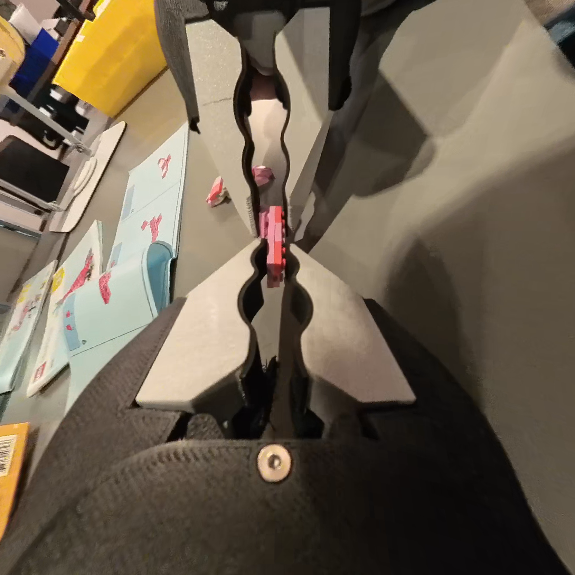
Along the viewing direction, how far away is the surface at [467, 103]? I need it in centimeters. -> 14.4 cm.
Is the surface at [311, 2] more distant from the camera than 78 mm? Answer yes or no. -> Yes.
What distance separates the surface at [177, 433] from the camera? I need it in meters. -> 0.060 m.
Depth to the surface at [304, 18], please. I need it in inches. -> 4.6 in.
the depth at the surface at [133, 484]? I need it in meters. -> 0.048 m.
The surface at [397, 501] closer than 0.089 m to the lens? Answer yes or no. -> Yes.
